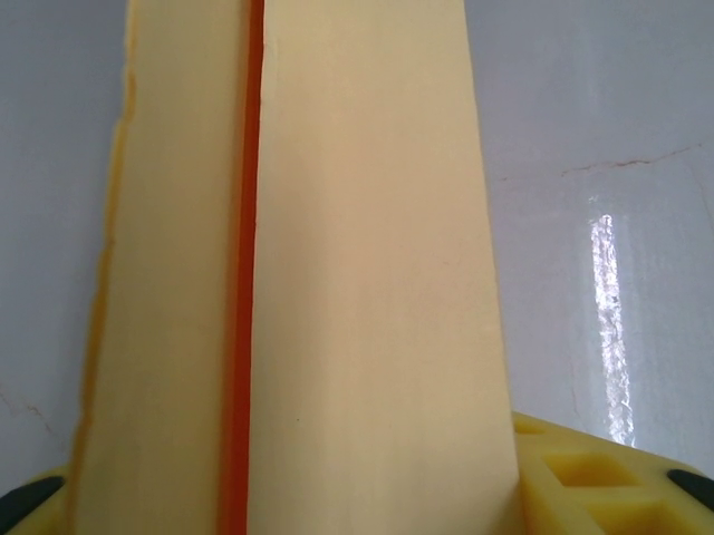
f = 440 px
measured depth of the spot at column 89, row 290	181 mm.
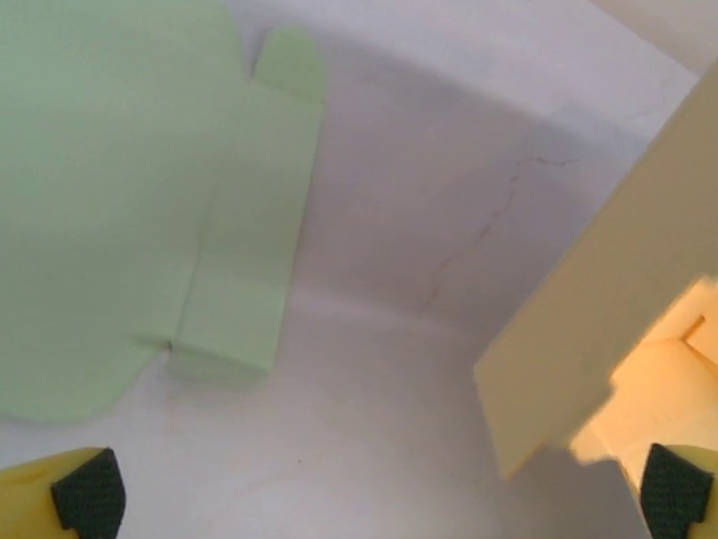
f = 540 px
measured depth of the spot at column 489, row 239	329 mm.
